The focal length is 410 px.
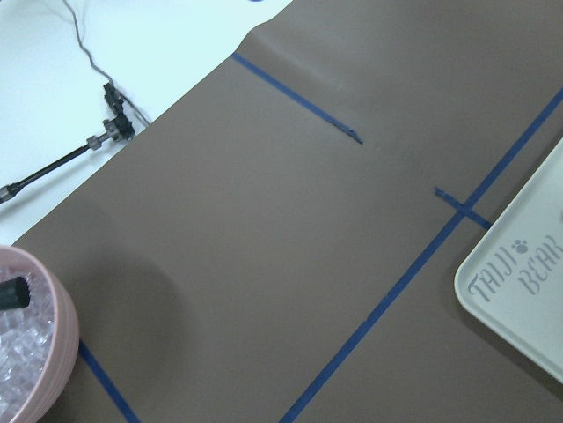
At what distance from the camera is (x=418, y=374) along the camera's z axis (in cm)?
40.1

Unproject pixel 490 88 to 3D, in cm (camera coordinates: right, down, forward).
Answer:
(26.8, -16.1, 52.5)

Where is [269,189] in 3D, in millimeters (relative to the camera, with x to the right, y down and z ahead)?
(-15, -30, 509)

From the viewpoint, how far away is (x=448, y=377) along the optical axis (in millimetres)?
396

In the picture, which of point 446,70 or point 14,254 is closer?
point 14,254

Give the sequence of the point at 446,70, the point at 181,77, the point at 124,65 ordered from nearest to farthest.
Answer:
the point at 446,70
the point at 181,77
the point at 124,65

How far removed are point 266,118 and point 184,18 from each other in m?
0.301

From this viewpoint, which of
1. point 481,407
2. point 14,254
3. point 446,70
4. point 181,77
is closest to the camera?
point 481,407

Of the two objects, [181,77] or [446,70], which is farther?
[181,77]

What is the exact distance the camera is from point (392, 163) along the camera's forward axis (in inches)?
19.68

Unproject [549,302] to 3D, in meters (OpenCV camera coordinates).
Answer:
(0.267, 0.089, 0.407)

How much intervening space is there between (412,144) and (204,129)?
0.275 meters

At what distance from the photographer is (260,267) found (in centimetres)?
47.0

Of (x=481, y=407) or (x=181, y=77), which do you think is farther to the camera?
(x=181, y=77)

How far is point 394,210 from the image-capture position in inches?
18.68

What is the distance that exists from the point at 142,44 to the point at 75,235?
367 millimetres

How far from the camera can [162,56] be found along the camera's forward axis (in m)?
0.685

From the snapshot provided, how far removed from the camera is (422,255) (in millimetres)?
448

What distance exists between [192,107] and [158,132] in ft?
0.195

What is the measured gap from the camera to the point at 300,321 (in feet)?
1.439

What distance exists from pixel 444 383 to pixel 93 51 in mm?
733

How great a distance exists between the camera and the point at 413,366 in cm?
40.5

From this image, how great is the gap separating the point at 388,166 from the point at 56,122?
52.7cm
